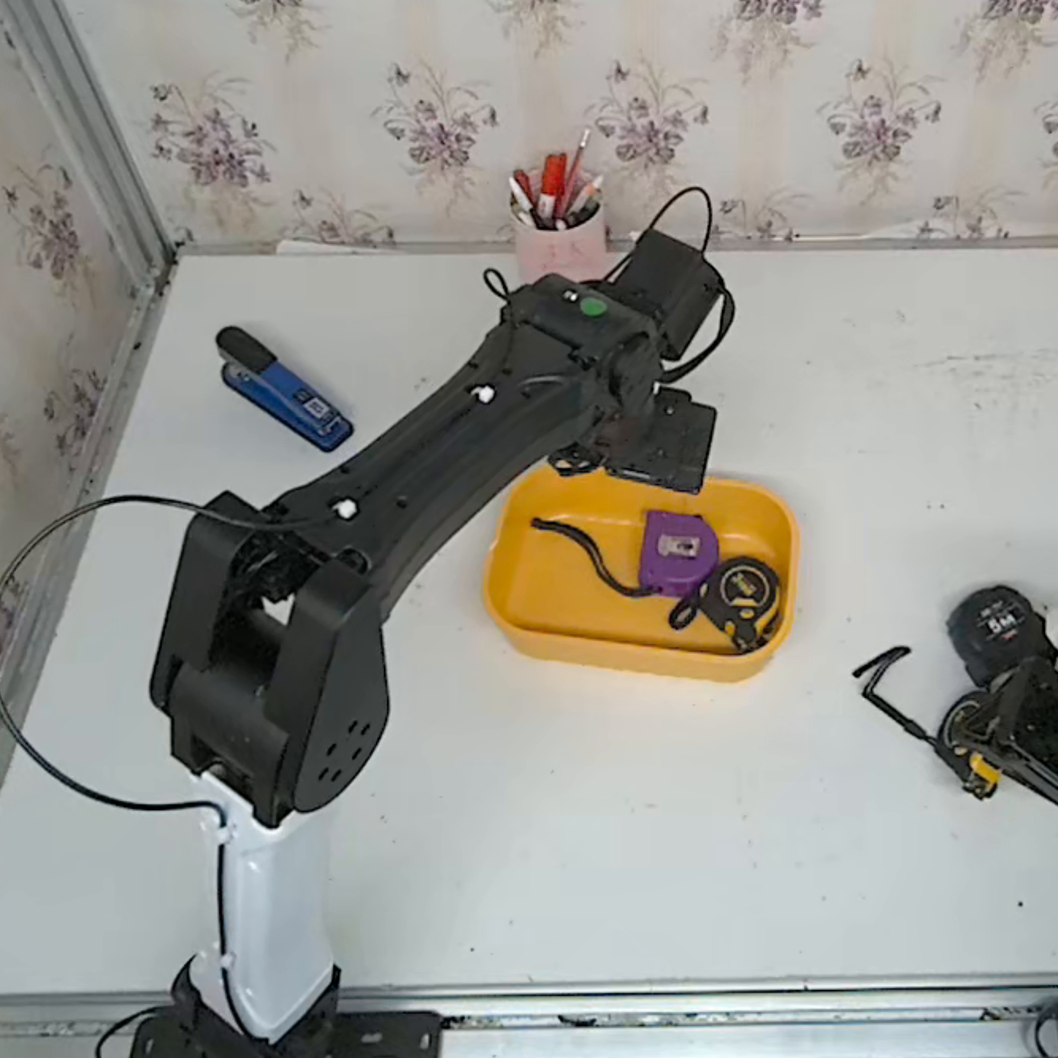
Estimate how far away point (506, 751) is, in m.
0.93
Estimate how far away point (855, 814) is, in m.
0.86
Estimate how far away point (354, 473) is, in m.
0.54
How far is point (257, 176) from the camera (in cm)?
119.9
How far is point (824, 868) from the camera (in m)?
0.84
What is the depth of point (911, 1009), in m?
0.78
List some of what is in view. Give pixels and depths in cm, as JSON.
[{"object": "blue stapler", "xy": [259, 378], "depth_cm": 108.0}]
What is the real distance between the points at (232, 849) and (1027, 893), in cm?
55.1
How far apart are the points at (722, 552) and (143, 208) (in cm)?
70.5
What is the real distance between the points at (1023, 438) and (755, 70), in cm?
43.4
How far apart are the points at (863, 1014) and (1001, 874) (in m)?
0.14
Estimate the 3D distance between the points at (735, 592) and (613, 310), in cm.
36.6
